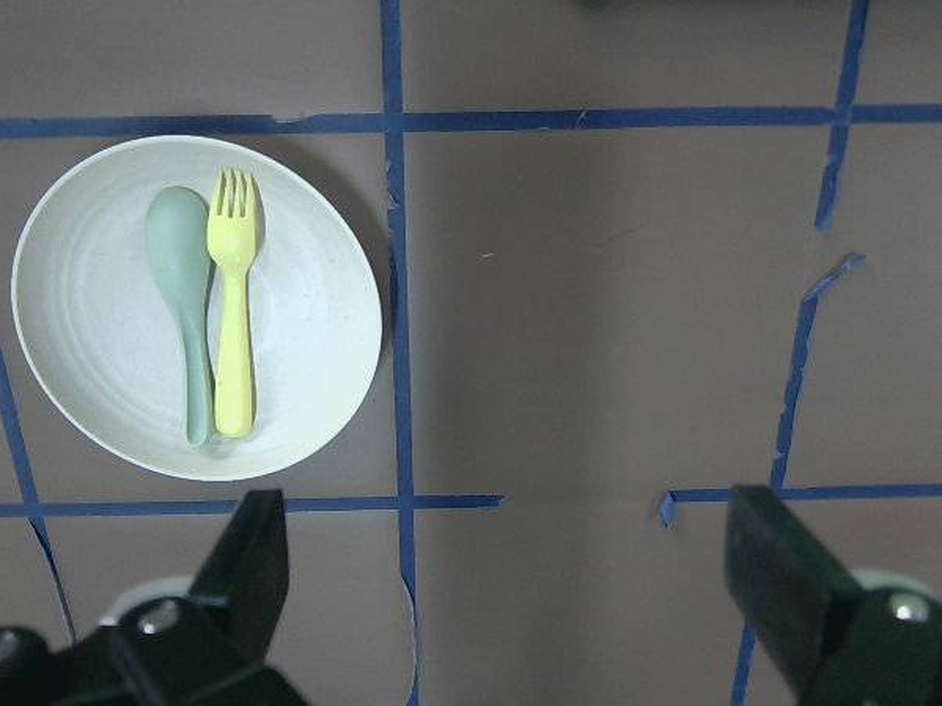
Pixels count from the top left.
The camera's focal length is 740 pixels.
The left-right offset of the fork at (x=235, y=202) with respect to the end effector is 5.2 inches left.
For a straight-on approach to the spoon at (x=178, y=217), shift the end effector 6.4 inches left and 1.8 inches up.
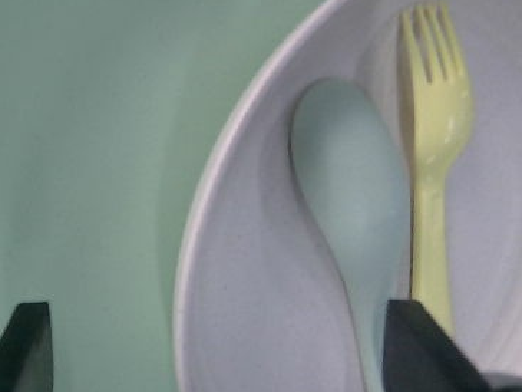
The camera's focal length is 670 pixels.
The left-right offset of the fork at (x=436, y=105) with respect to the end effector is 2.7 inches right.
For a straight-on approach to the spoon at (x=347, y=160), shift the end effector 1.5 inches right and 1.3 inches up.
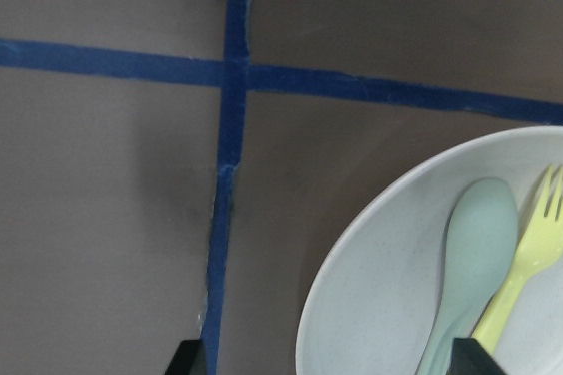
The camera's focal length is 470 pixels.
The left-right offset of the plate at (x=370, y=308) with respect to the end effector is 1.0 inches right.
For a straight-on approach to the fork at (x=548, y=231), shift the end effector 4.2 inches right and 1.1 inches up.
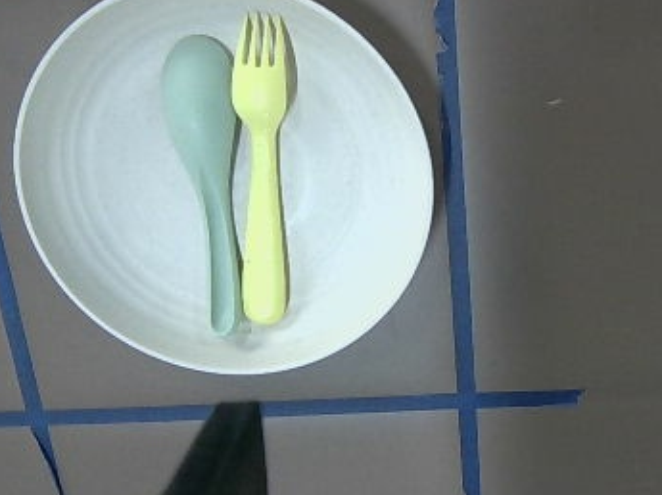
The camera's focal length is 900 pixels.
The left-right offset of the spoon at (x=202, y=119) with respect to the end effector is 5.6 inches left.
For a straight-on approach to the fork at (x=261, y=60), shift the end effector 4.4 inches left and 2.0 inches up.
